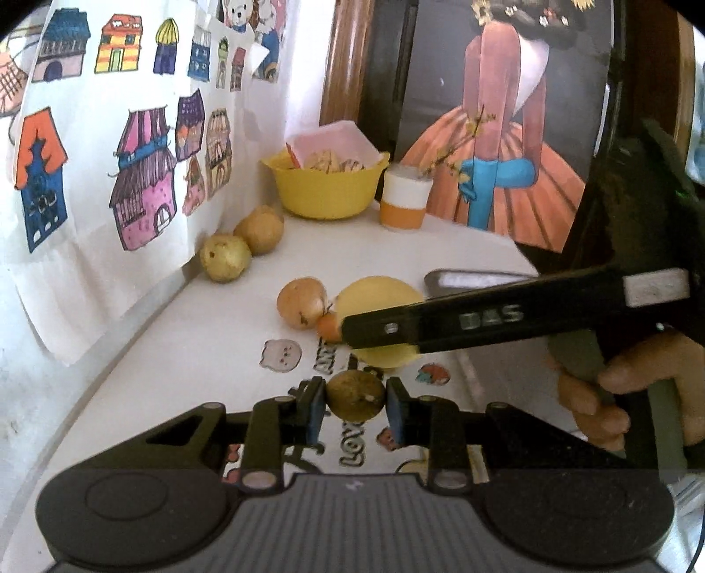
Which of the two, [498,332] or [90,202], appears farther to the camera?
[90,202]

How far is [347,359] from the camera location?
267mm

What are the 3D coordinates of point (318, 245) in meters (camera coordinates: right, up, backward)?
(-0.050, 0.083, -0.449)

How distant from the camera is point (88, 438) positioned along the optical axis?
0.492 ft

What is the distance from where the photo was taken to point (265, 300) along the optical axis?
0.322 metres

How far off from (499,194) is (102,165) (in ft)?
2.988

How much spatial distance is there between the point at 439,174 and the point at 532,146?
0.289 metres

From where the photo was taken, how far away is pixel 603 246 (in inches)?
32.03

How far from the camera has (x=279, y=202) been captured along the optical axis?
1.936 feet

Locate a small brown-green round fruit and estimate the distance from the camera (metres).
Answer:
[355, 395], 0.128 metres

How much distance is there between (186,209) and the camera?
27.2 cm

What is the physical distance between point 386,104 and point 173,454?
874 millimetres

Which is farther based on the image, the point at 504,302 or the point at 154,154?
the point at 154,154

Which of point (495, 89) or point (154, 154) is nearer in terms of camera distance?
point (154, 154)

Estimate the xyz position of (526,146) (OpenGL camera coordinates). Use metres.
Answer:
(0.477, 0.439, -0.738)

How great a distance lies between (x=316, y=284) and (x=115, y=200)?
0.184 meters

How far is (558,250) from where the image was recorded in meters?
0.896

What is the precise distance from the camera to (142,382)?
20.4 cm
